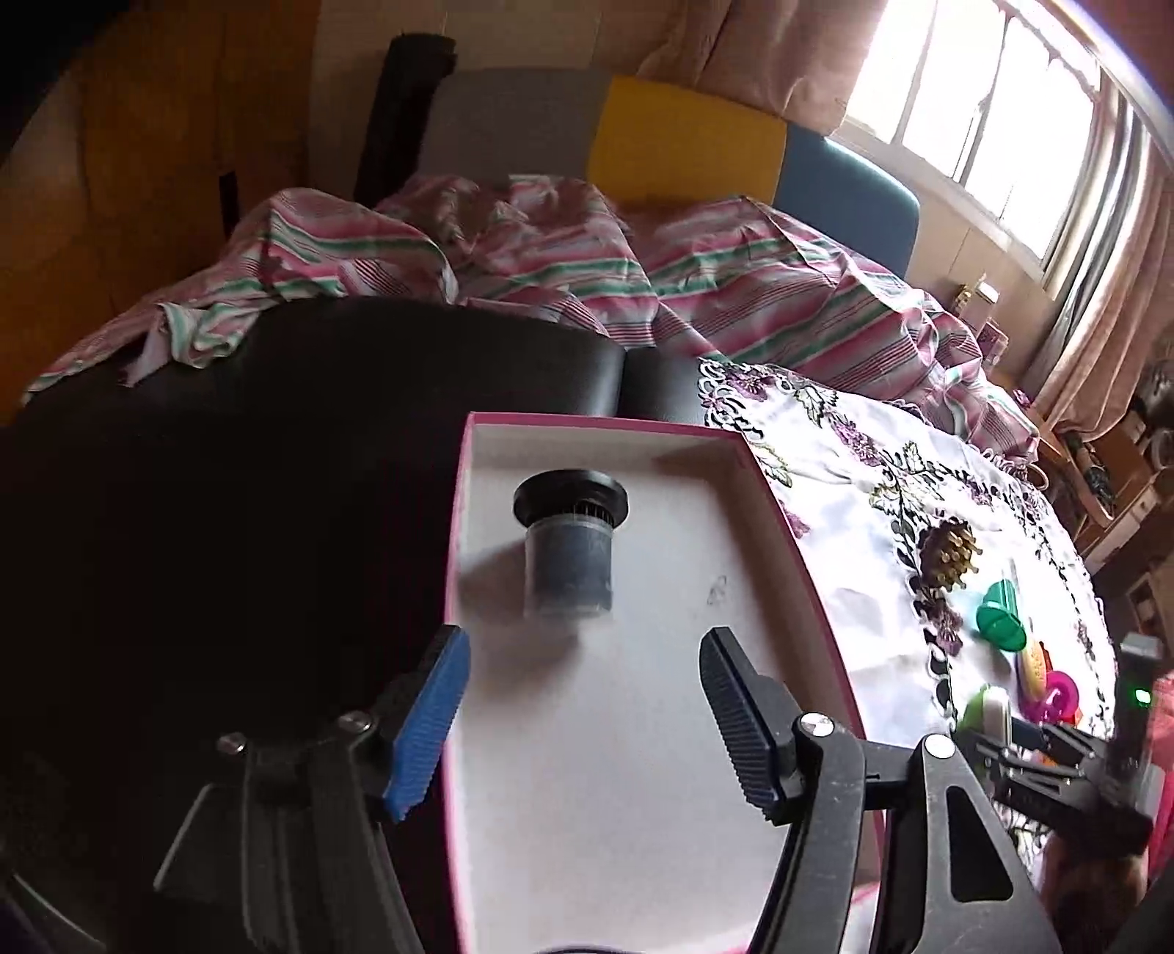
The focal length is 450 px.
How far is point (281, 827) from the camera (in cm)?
5.0
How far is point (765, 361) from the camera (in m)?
0.586
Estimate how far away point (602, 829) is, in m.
0.159
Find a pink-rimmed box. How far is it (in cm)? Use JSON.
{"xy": [685, 685], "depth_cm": 21.0}
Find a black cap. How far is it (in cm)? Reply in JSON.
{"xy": [544, 495], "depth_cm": 19.9}
